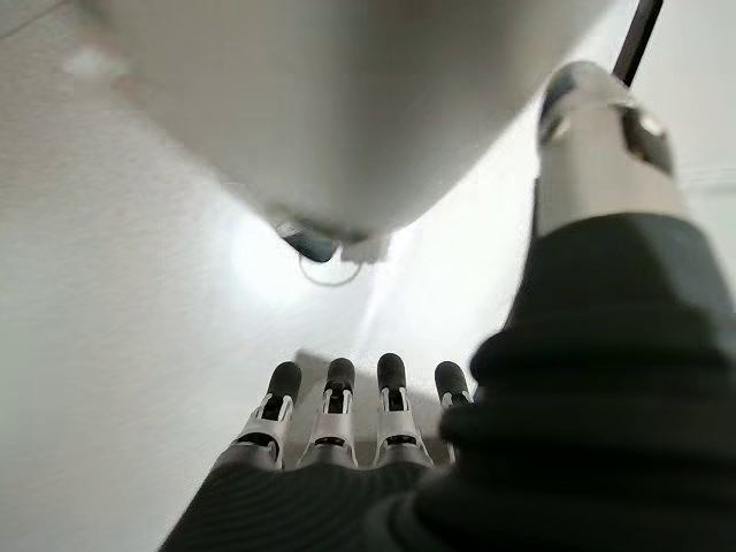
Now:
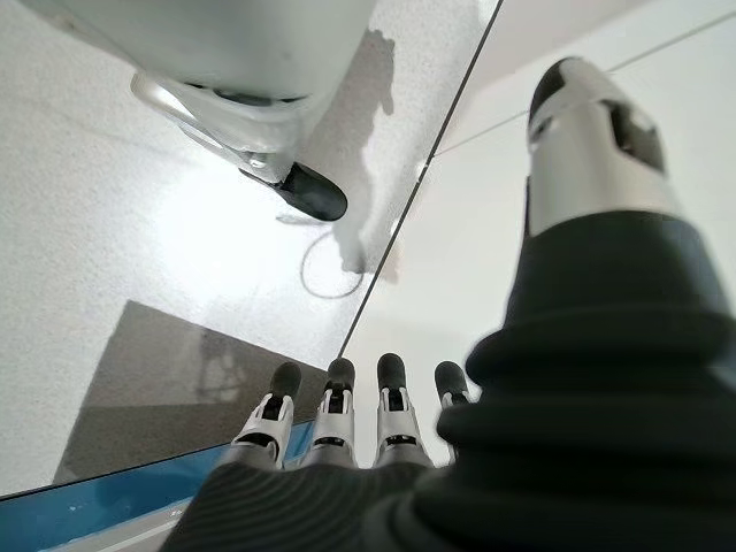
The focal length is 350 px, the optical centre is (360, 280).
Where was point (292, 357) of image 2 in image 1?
hidden
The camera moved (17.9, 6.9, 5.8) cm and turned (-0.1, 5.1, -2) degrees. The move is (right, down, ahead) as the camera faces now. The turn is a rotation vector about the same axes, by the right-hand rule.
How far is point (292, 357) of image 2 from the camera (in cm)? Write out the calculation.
In image 1: hidden, so can't triangulate
Depth by eye ≈ 52.7 cm
